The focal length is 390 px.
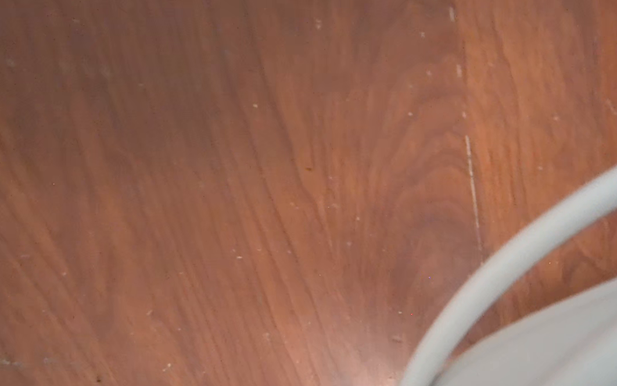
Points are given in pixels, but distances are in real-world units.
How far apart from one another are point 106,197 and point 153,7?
0.223 feet

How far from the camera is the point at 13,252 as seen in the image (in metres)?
0.181

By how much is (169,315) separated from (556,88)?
18.6cm

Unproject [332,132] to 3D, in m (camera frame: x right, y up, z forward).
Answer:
(0.011, 0.022, 0.166)

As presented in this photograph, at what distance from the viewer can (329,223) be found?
0.551 ft

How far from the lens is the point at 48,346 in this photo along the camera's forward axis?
183mm

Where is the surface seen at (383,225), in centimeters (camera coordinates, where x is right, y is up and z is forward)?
(3.2, -1.3, 16.6)

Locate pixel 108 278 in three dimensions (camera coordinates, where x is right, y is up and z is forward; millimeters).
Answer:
(-78, -34, 179)

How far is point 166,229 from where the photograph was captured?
0.574 ft

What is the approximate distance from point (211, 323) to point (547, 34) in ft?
0.588

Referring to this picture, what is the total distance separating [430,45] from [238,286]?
0.121 meters

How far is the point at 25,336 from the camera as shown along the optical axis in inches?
7.23

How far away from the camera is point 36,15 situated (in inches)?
6.85

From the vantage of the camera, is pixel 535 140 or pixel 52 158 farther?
pixel 52 158

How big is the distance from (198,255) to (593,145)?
174mm

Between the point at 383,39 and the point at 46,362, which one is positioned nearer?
the point at 383,39

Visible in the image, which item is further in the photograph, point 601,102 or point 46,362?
point 46,362

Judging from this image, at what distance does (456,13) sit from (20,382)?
0.227 metres

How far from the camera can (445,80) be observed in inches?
6.29

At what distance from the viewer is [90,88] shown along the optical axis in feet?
0.570

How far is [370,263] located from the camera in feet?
0.549
